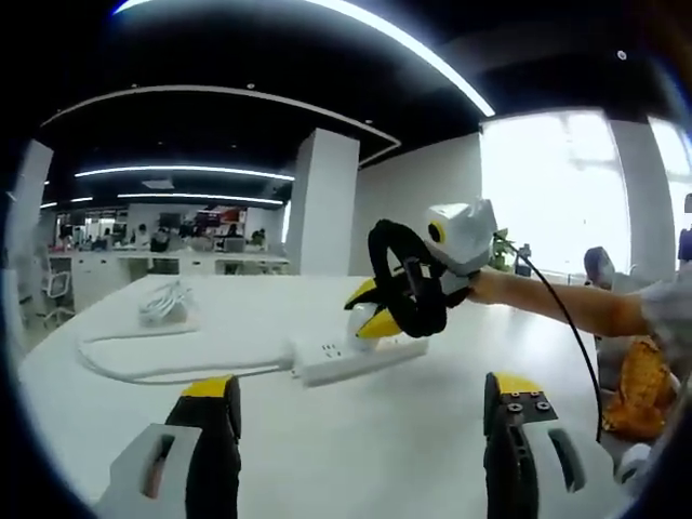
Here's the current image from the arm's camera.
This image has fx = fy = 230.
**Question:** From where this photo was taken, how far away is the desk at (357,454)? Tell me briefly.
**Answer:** The desk at (357,454) appears at a camera distance of 5.2 inches.

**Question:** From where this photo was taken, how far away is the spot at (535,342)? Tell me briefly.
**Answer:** The spot at (535,342) appears at a camera distance of 13.9 inches.

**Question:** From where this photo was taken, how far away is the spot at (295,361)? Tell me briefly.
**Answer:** The spot at (295,361) appears at a camera distance of 9.4 inches.

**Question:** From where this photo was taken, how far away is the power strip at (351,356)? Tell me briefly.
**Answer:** The power strip at (351,356) appears at a camera distance of 10.1 inches.

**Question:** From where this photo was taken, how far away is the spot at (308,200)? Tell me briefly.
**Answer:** The spot at (308,200) appears at a camera distance of 106.3 inches.

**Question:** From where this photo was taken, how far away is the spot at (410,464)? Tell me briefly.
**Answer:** The spot at (410,464) appears at a camera distance of 4.7 inches.

